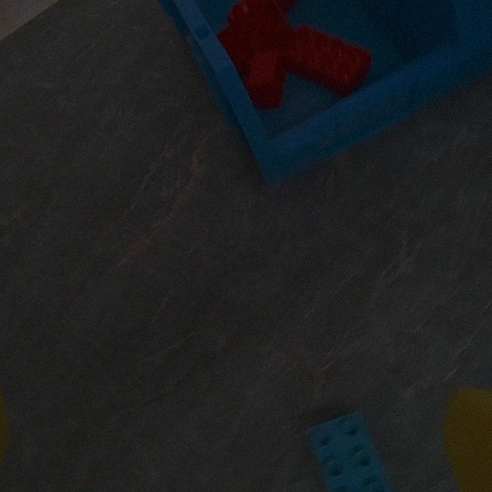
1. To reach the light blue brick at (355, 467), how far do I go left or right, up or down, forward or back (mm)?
right: 72; down: 153; forward: 106
